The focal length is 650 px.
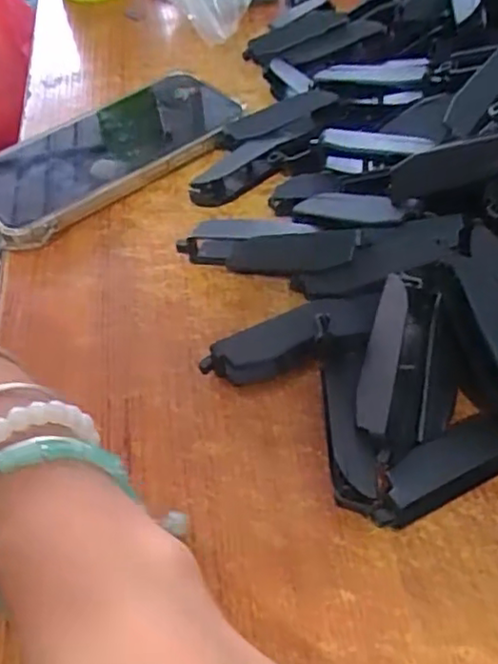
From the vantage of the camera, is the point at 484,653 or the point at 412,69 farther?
the point at 412,69

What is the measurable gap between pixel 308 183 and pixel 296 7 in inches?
9.41

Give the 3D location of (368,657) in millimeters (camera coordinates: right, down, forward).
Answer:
(39, 106, 212)

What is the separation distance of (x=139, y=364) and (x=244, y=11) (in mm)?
331

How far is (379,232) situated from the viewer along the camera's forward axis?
30.0cm

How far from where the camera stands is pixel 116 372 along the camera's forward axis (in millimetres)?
294

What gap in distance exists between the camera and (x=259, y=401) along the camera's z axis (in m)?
0.28

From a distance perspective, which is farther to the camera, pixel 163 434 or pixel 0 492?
pixel 163 434

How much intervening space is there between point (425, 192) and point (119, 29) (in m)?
0.36

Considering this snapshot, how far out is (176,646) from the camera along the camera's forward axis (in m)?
0.17

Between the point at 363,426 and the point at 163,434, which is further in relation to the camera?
the point at 163,434

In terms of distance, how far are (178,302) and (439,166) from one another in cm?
13.8

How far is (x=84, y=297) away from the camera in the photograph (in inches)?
12.87

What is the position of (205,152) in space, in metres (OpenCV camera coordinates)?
(-0.027, -0.109, 0.396)

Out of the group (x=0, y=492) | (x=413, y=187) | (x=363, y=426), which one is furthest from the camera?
(x=413, y=187)

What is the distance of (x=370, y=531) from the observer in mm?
239

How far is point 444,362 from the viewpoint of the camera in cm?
26.3

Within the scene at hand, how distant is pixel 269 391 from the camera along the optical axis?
11.09 inches

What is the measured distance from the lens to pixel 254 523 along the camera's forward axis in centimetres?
24.4

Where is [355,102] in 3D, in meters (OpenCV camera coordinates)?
(0.063, -0.135, 0.380)

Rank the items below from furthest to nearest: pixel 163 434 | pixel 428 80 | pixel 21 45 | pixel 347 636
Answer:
pixel 21 45 → pixel 428 80 → pixel 163 434 → pixel 347 636

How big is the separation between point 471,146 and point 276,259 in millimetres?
102
